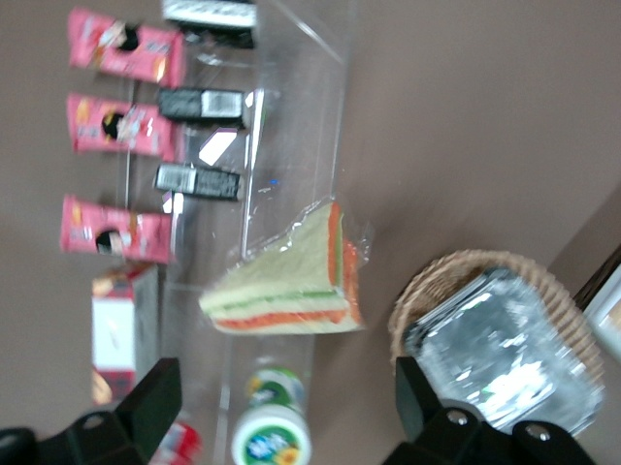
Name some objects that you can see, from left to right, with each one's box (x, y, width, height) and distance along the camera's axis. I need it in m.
pink snack package: [60, 196, 112, 68]; 0.404 m
pink snack package: [67, 94, 109, 68]; 0.388 m
pink snack package: [68, 7, 116, 80]; 0.377 m
red white box: [92, 264, 68, 140]; 0.378 m
clear plastic tray: [117, 0, 238, 465]; 0.459 m
clear plastic package: [200, 200, 169, 134]; 0.248 m
white green bottle: [232, 368, 79, 97]; 0.273 m
wicker basket: [388, 250, 216, 134]; 0.493 m
clear plastic package: [404, 267, 200, 167]; 0.474 m

